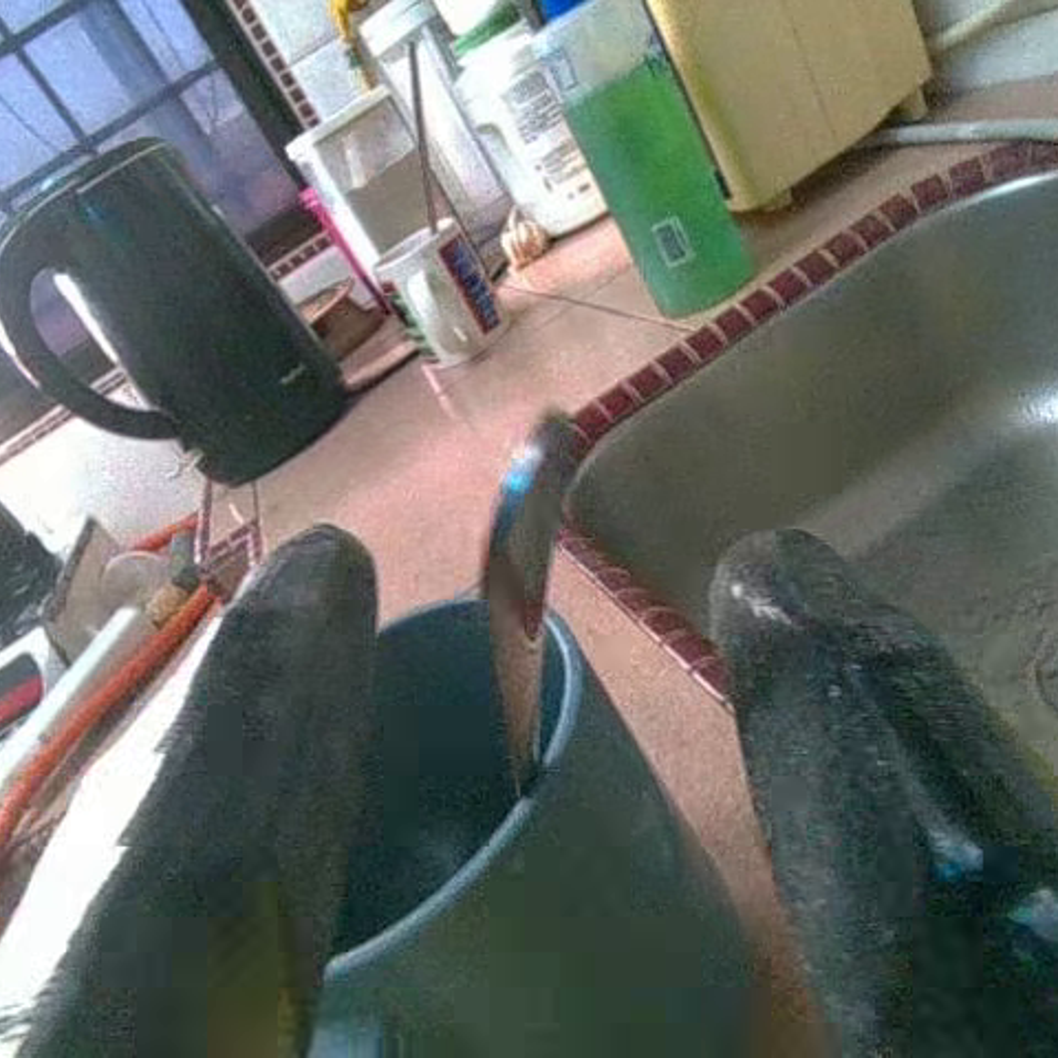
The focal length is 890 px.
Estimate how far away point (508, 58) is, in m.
0.767
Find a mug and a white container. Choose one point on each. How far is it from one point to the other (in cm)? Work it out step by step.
Mug: at (433, 274), depth: about 65.6 cm
White container: at (505, 89), depth: about 78.0 cm
Gap across the image: about 20.7 cm
Depth gap = 78.0 - 65.6 = 12.4 cm
Distance = sqrt(gap across the image^2 + depth gap^2) = sqrt(20.7^2 + 12.4^2) = 24.1 cm
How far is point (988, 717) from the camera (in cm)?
6.6
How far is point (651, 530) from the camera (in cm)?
49.2
